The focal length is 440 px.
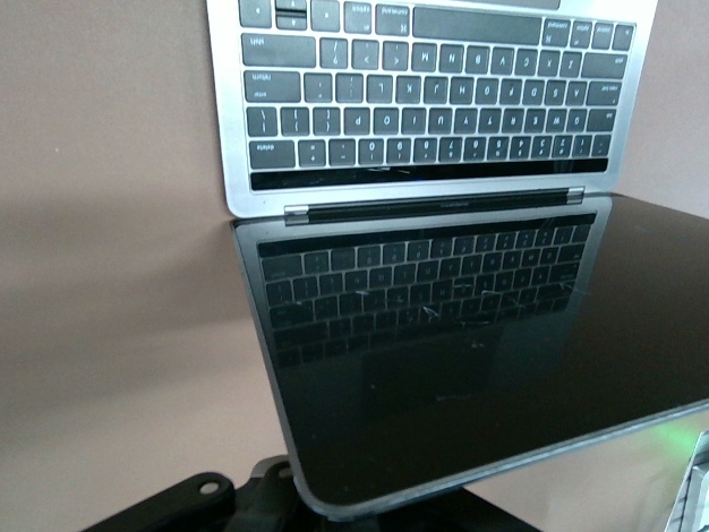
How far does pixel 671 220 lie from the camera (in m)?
0.280

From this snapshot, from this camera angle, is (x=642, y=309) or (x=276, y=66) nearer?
(x=642, y=309)

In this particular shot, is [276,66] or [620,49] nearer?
[276,66]

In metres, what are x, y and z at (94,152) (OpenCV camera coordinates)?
(-0.138, -0.060, 0.231)

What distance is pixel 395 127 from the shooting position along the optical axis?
275 mm

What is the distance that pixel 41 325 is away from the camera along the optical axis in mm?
250

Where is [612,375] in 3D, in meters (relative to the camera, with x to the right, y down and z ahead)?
(0.079, 0.034, 0.133)

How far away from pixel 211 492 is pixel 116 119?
7.96 inches

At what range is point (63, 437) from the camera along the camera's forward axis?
27.7cm

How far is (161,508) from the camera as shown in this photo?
100mm

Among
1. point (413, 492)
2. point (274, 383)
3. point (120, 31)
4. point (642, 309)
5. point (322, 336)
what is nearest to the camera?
point (413, 492)

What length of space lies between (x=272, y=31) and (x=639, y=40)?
10.30 inches

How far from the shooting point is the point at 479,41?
0.900 ft

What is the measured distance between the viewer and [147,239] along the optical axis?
254 millimetres

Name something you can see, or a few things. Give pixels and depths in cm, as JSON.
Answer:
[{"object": "dark screen", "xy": [464, 334], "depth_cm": 15.2}]

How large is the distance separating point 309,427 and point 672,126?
15.55 inches

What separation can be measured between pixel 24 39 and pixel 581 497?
0.640m

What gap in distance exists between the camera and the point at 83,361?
26.5cm
